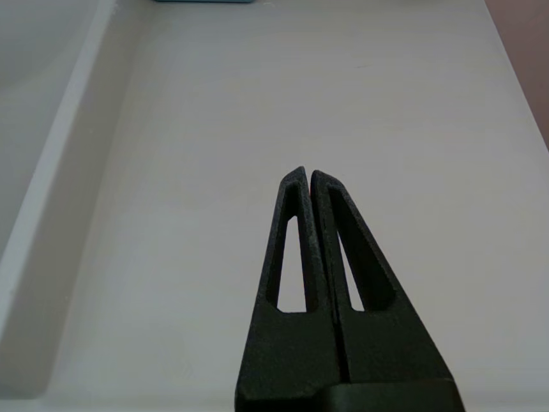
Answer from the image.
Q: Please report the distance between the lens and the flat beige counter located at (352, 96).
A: About 0.390m.
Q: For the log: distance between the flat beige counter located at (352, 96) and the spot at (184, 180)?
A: It comes to 0.177m.
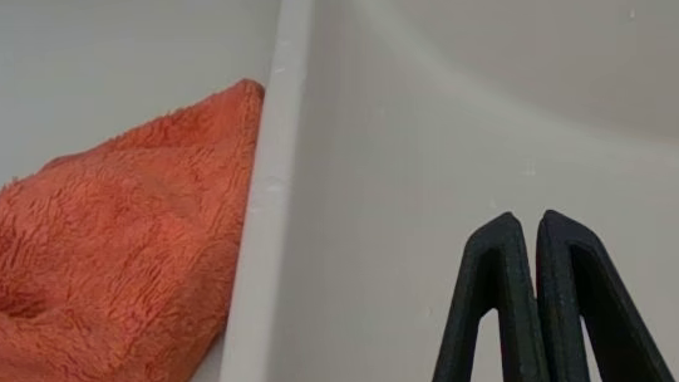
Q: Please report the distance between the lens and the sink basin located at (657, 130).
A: About 0.463m.
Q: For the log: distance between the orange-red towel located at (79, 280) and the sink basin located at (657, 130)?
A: It comes to 0.322m.
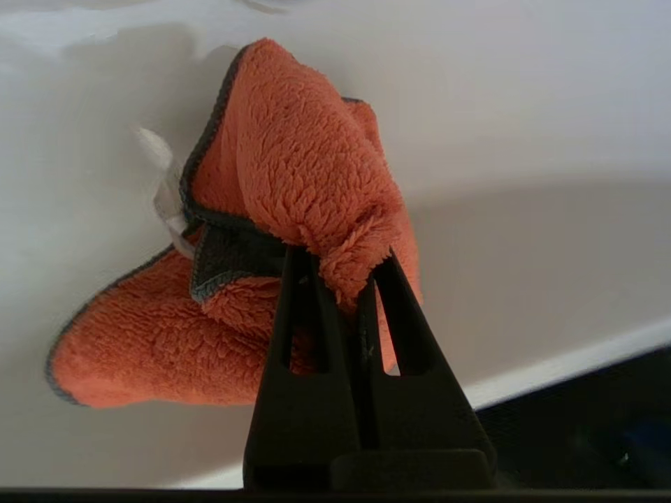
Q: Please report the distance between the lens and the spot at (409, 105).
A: About 0.264m.
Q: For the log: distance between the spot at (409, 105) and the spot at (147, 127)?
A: It comes to 0.146m.
